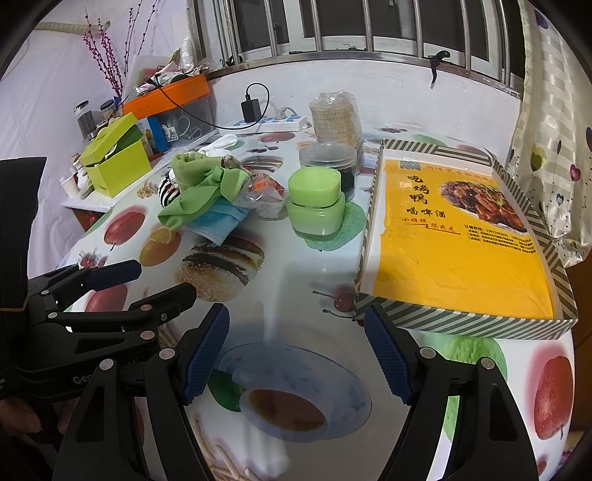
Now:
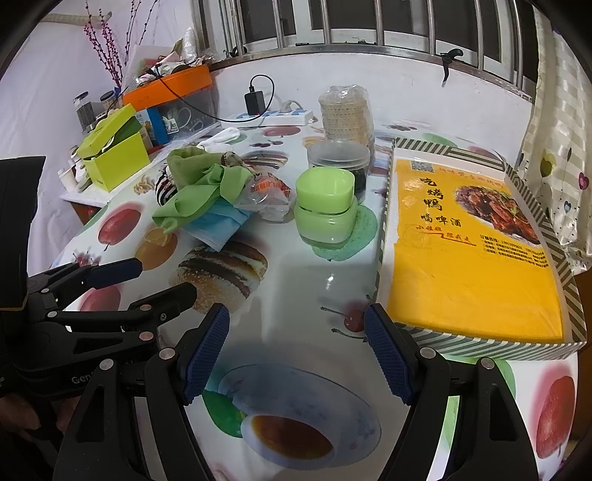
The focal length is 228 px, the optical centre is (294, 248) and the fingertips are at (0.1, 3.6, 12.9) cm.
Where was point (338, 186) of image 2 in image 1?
[327, 182]
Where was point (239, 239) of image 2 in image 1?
[238, 235]
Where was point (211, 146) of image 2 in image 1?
[211, 152]
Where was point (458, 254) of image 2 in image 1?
[443, 242]
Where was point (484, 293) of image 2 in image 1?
[470, 276]
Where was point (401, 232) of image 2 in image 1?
[387, 224]
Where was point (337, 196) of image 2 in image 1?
[325, 190]
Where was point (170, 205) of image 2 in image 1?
[175, 204]
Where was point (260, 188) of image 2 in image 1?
[256, 187]
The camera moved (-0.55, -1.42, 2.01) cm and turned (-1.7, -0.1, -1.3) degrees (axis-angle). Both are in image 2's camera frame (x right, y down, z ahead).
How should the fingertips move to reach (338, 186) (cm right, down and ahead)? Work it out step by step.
Same point in image 1: (327, 182)
Lens distortion: too large to triangulate
Depth ≈ 17.6 cm
Right of the camera ≈ 3.5 cm
Down from the camera ≈ -5.0 cm
Offset = (right, down, depth) − fingertips = (3.5, -5.0, 17.6) − (0.1, 3.6, 12.9) = (3.4, -8.6, 4.7) cm
Between the fingers? no
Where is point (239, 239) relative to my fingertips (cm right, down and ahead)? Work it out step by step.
Same point in image 1: (238, 235)
Lens distortion: small
Corrected for the turn = (238, 235) rotated by (1.7, 0.1, 1.3) degrees = (239, 227)
Parallax in y = 227 − 239 = -12 px
Pixels from centre = 227 − 248 = -21 px
Depth = (focal length × move down − pixels from centre × move ahead) / parallax = (228 × (-1.42) − (-21) × 2.01) / (-12) = (-323.76 − (-42.21)) / (-12) = -281.55 / (-12) = 23.5 cm
Right of the camera = (x − centre x) × depth / focal length = (239 − 294) × 23.5 / 228 = -5.7 cm
Down from the camera = (y − centre y) × depth / focal length = (239 − 248) × 23.5 / 228 = -0.9 cm
Offset = (right, down, depth) − fingertips = (-5.7, -0.9, 23.5) − (0.1, 3.6, 12.9) = (-5.8, -4.5, 10.6) cm
Between the fingers? no
